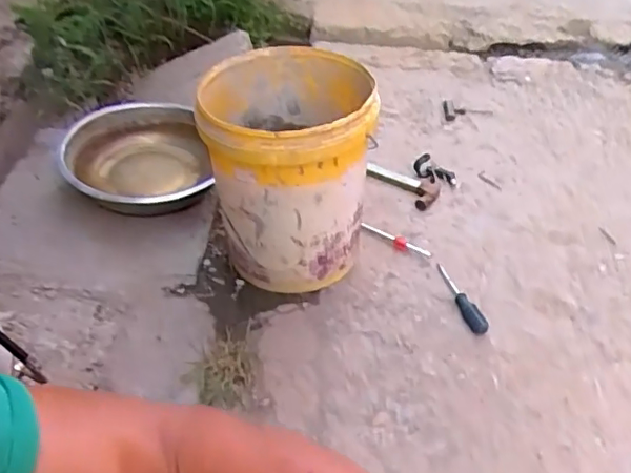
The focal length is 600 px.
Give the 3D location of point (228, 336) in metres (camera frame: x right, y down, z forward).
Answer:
(-0.153, 0.177, 1.059)

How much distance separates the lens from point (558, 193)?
1533mm

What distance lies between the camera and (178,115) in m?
1.495

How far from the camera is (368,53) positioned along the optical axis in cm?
220.4

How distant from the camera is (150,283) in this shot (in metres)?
1.182

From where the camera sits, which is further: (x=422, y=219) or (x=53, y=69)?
(x=53, y=69)

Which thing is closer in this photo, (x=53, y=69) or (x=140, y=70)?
(x=53, y=69)

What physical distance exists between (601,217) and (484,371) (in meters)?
0.631

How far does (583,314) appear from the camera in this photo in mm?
1179

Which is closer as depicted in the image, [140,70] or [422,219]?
[422,219]

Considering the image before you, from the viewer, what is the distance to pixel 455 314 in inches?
45.61

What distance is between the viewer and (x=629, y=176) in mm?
1520

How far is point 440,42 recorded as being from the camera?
8.318ft

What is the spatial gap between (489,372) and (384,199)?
0.536m

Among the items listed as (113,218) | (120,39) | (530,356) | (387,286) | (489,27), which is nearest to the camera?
(530,356)

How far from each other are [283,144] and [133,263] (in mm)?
471

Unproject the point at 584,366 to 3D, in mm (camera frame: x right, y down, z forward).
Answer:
(482, 233, 1080)

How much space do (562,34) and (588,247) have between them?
1389 millimetres

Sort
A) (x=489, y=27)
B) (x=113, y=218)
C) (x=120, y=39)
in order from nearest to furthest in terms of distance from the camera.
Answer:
(x=113, y=218) < (x=120, y=39) < (x=489, y=27)

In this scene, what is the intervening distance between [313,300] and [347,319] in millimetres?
78

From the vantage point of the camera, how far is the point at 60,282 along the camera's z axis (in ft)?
3.856

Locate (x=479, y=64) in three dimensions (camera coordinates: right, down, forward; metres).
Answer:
(0.584, -0.614, 2.150)

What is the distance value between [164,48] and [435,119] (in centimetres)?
107.4
